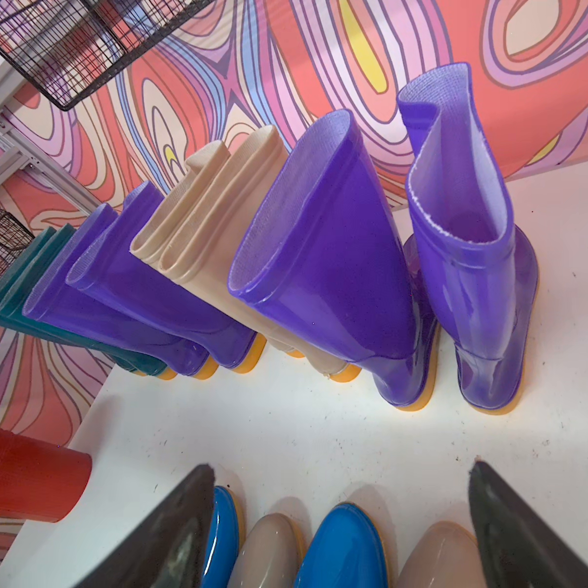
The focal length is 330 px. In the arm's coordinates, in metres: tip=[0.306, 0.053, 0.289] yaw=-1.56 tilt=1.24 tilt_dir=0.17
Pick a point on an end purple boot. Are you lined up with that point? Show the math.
End purple boot: pixel (475, 250)
Spot straight below the gripper: (480, 571)
Offset right in the image ≈ 0.055 m
Offset up in the image ≈ 0.076 m
Image right, in the arm's axes = (cos(yaw), sin(yaw)) = (cos(-1.56), sin(-1.56)) = (0.011, -1.000)
Image up, in the arm's axes = (-sin(yaw), cos(yaw)) = (1.000, 0.011)
Move = offset right · image right + offset up · image up = 0.055 · (0.011, -1.000) + 0.076 · (1.000, 0.011) = (0.077, -0.054) m
Target = tip + move = (0.306, 0.053) + (0.077, -0.054) = (0.383, -0.001) m
Length of the move = √(0.077² + (-0.054)²) = 0.094 m
Lined up (within 0.02 m)? 0.094 ≥ 0.02, so no
